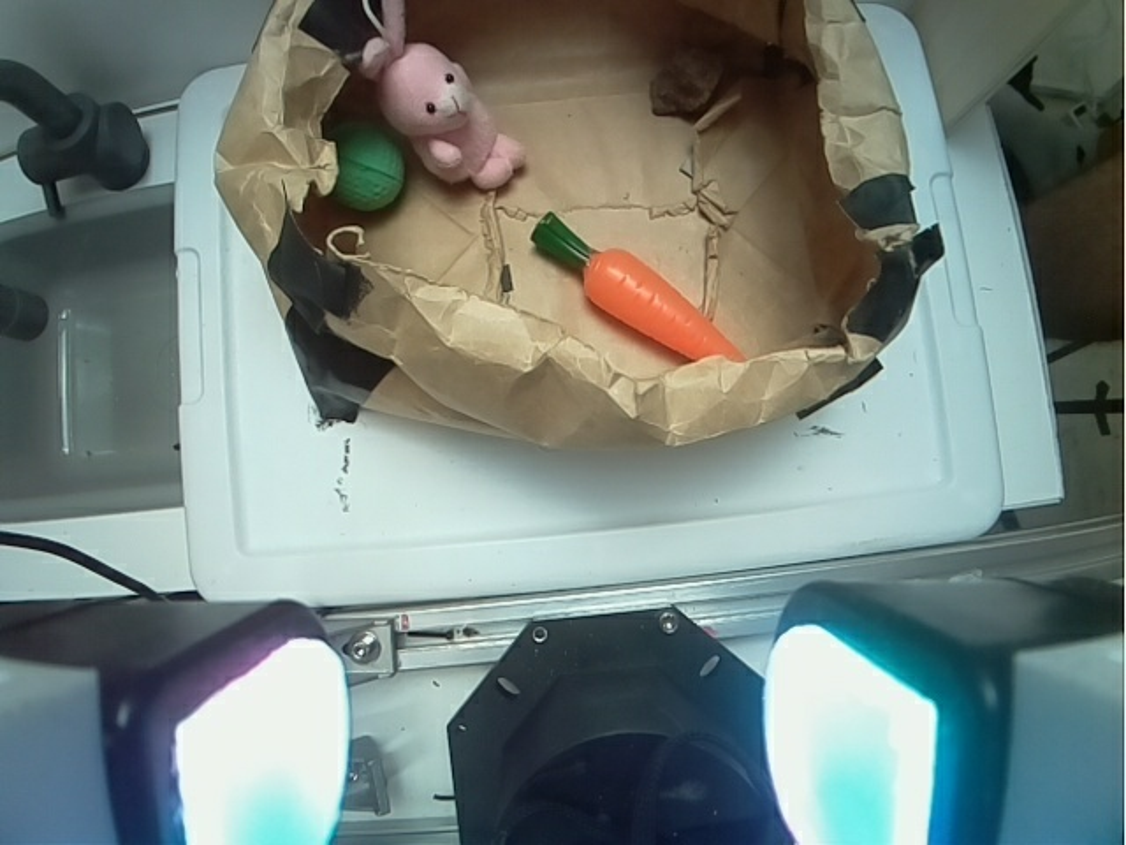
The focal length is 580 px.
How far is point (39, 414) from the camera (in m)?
0.294
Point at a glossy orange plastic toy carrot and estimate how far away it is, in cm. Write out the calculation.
Position in the image: (623, 286)
Edge pixels: (621, 322), (654, 272)
Size in pixels = √((654 − 621)² + (322 − 272)²) = 60 px
Actual size ≈ 2.8 cm
Distance from the camera = focal length × actual size / size in pixels = 580 × 2.8 / 60 = 27.1 cm
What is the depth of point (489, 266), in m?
0.290
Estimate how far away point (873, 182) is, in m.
0.189
